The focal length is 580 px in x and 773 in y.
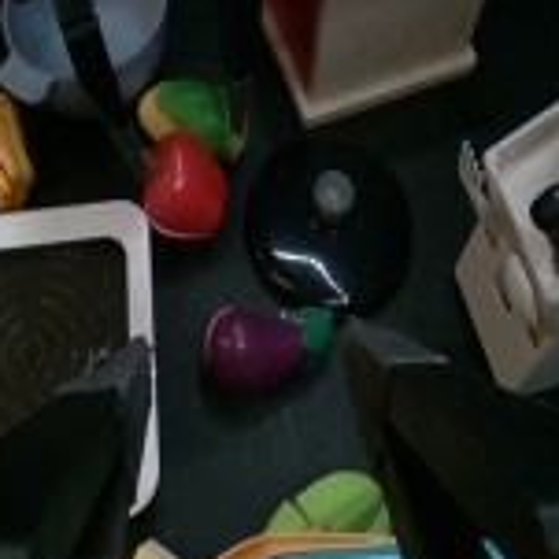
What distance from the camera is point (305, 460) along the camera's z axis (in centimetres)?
35.1

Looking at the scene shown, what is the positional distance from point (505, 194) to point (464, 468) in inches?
9.38

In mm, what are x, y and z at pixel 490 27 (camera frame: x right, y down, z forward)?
(182, -164, 524)

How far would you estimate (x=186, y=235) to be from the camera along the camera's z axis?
1.256ft

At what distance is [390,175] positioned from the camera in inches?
17.08

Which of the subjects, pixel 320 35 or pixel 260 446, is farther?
pixel 320 35

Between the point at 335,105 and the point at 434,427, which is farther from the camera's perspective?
the point at 335,105

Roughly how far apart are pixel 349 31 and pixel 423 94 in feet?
0.314

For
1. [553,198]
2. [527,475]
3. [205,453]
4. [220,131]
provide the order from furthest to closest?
[220,131] → [205,453] → [553,198] → [527,475]

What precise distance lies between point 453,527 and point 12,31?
0.405m

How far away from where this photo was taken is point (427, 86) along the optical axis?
0.485 meters

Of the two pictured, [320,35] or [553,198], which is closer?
[553,198]

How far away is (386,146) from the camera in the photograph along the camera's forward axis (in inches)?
18.00

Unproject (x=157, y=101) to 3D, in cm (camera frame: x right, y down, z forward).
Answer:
(-8.7, -9.5, 40.7)

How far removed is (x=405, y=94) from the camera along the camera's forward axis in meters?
0.480

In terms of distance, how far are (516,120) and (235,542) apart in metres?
0.333

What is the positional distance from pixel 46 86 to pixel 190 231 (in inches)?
4.88

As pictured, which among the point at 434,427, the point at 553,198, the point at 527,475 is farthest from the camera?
the point at 553,198

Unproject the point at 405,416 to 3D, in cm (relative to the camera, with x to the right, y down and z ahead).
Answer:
(2.4, 2.0, 11.4)

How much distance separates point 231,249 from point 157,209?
0.059m

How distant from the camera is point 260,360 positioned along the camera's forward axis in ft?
1.131

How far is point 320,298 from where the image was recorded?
38.4cm

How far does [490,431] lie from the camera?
9.3 cm
